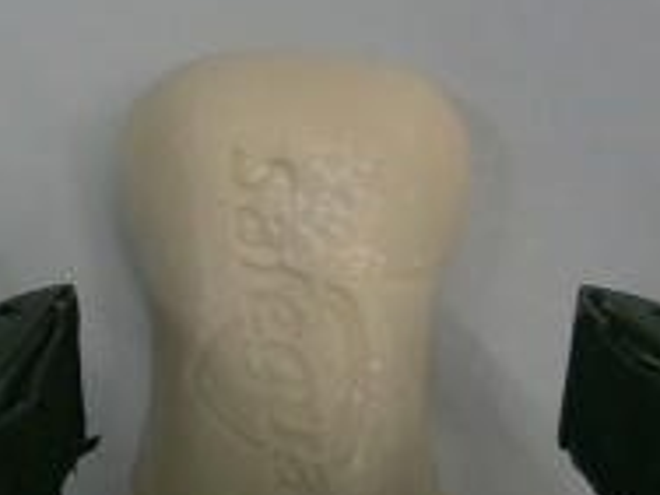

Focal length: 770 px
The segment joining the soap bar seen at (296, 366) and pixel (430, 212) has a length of three centimetres.
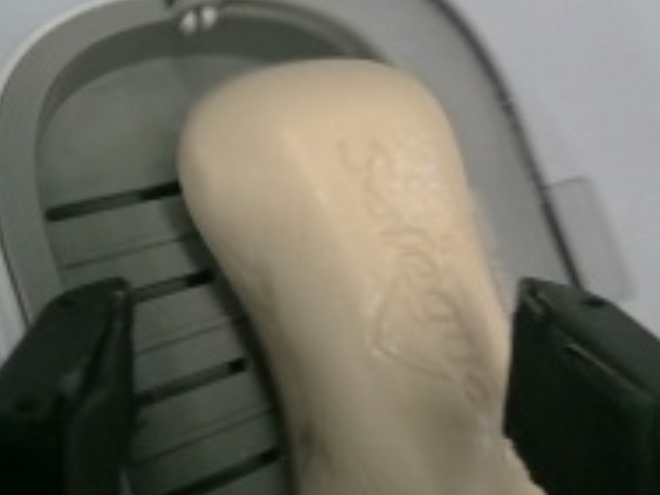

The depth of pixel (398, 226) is twelve centimetres.
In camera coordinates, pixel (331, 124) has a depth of twelve centimetres.
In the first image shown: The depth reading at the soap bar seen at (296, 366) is ten centimetres.
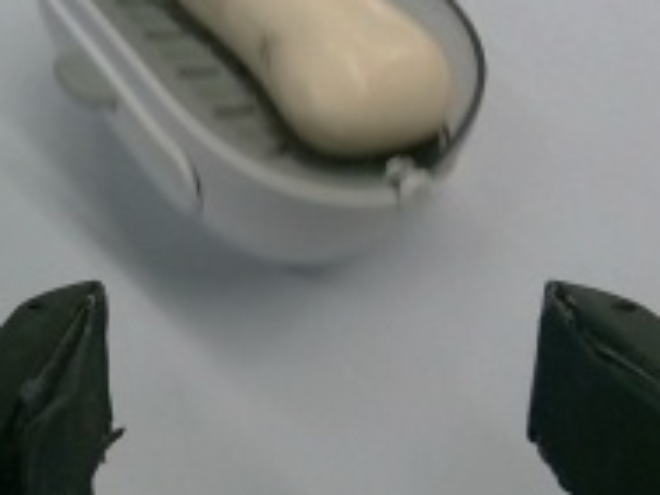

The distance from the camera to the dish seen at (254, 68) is nineteen centimetres.
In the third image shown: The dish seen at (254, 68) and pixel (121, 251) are seven centimetres apart.
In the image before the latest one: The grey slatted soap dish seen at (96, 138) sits eleven centimetres from the camera.
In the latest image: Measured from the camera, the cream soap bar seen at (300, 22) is nineteen centimetres away.
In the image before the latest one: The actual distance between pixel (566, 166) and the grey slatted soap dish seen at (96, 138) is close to thirteen centimetres.
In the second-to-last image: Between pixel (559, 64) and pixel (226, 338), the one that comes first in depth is pixel (226, 338).
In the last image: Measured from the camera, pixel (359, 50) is eighteen centimetres away.
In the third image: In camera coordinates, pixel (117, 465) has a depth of nineteen centimetres.
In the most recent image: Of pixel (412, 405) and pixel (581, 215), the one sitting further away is pixel (581, 215).
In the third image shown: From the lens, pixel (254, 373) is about twenty centimetres away.
